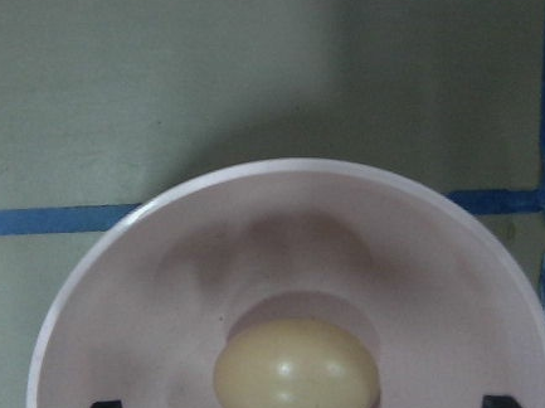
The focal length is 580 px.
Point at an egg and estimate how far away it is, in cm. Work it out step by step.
Location: (295, 379)
Edges: (213, 380), (378, 380)
Span in pixels = 378 - 213 = 165 px
True span ~ 5.7 cm
Depth = focal length * true span / span in pixels = 580 * 5.7 / 165 = 20.0 cm
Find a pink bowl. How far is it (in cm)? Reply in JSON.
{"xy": [351, 246], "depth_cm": 21.4}
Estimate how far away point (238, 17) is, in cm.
21.0
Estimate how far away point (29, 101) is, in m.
0.214
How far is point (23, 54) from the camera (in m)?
0.211
